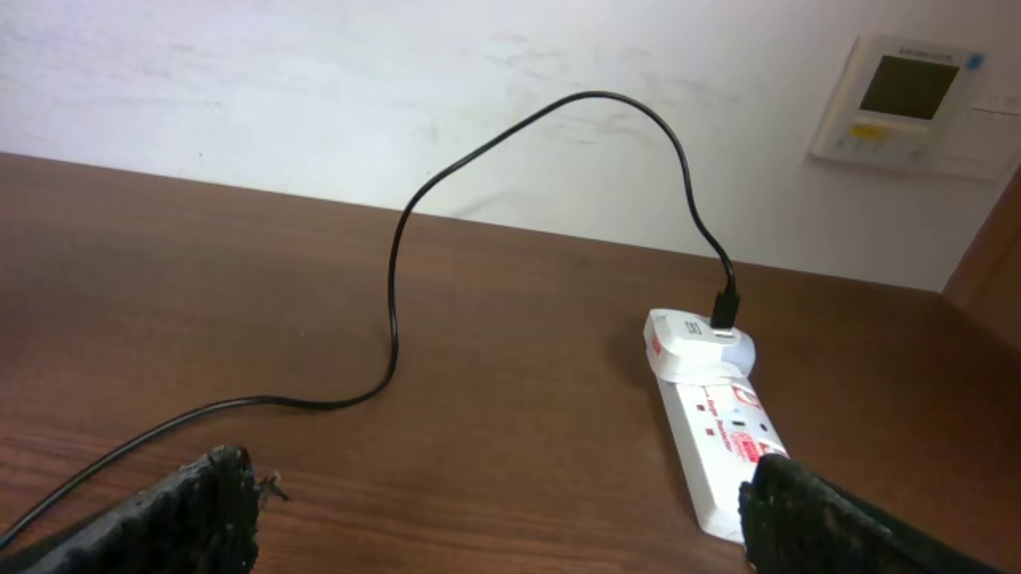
Let me know whether the white thermostat exceeds 20 cm in width. Reply YES or NO.
NO.
What's the range from the camera to the white thermostat? Use cm. Just the number.
52.5
Looking at this photo, what's the depth of the socket? Use cm. Just the number.
33.6
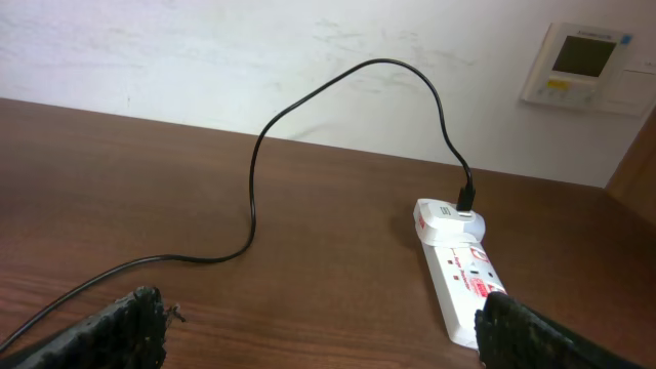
Let me know whether the white control panel exceeds 7.8 cm in width. Reply YES or NO.
YES.
What's the range from the camera to the strip? Use cm. Just the number.
31.9
Looking at this photo, what's the depth of the white control panel? Use cm. Just the number.
52.7
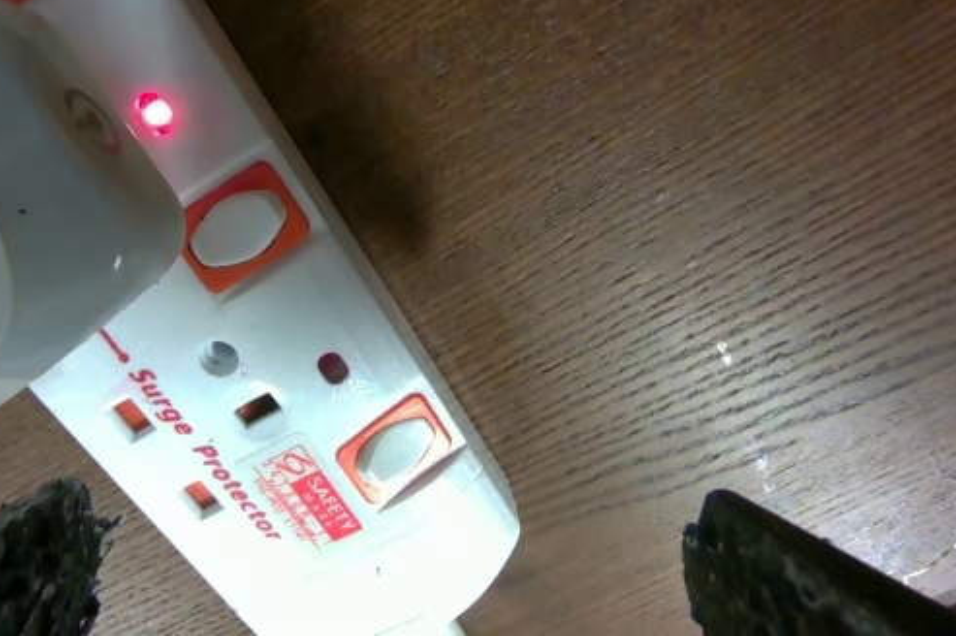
Let me know whether the orange-red surround exceeds 1 cm in width. Reply YES or NO.
YES.
What's the range from the camera to the orange-red surround? Use cm. Just the number.
11.3
Looking at this photo, what's the depth of the small red LED? Use cm. Just the number.
10.3
